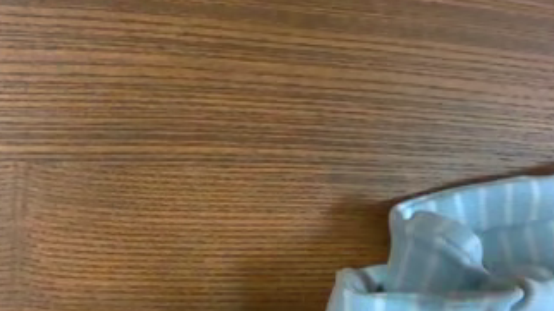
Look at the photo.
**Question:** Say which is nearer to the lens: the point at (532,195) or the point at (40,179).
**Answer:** point at (40,179)

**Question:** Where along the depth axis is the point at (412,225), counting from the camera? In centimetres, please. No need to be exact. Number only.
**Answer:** 19

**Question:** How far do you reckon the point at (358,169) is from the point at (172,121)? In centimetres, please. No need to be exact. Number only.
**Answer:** 7

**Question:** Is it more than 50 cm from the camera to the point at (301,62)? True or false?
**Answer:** False.

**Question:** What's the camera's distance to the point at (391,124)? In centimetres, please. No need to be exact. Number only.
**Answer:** 21

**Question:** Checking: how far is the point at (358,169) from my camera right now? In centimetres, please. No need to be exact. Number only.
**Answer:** 21

